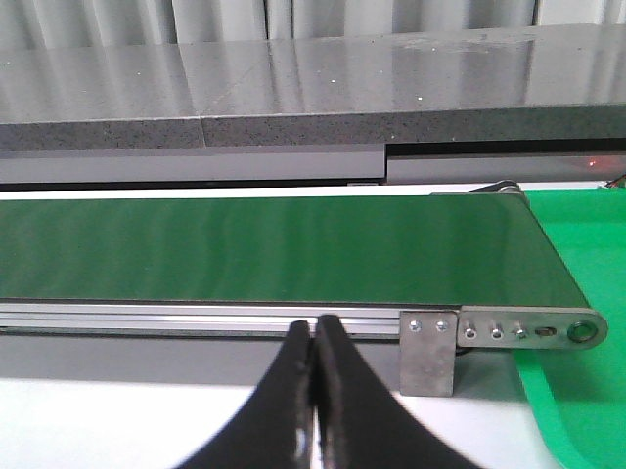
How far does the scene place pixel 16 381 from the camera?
351 mm

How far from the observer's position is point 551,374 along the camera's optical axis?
0.320 metres

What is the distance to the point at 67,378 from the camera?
13.80 inches

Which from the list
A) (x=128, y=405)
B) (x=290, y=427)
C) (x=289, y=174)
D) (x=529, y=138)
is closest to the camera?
(x=290, y=427)

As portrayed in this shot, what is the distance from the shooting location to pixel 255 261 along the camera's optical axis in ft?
1.115

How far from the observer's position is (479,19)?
1089 mm

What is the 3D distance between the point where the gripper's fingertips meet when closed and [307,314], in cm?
18.2

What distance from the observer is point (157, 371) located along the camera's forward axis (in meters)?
0.350

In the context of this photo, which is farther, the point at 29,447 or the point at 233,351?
the point at 233,351

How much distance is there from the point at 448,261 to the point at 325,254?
0.084m

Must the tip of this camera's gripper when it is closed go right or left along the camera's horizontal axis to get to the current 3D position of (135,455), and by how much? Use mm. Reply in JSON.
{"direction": "left", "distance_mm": 107}

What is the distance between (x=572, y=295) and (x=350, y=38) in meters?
0.898

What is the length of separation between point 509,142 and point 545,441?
0.401m

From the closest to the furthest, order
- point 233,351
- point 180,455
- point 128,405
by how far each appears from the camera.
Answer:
point 180,455
point 128,405
point 233,351

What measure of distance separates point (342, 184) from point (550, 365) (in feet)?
1.136

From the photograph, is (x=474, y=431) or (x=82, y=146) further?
(x=82, y=146)

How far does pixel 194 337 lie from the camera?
0.352m

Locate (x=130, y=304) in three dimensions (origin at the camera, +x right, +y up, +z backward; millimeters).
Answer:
(-114, -52, -308)

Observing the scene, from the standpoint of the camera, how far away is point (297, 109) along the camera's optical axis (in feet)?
1.914

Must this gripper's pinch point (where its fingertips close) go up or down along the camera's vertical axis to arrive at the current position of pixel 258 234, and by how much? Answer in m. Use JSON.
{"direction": "up", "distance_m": 0.023}

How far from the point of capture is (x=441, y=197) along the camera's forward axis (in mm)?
407

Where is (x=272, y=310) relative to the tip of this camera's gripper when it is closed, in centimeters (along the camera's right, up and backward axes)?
(-2.6, -2.2, -18.2)

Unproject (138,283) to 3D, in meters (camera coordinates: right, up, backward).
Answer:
(-0.115, -0.041, -0.324)

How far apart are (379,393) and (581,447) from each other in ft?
0.852

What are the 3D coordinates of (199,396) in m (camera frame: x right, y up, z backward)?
(-0.075, -0.117, -0.328)

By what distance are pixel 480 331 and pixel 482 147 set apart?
1.152 ft

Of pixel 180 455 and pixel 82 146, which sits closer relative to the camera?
pixel 180 455
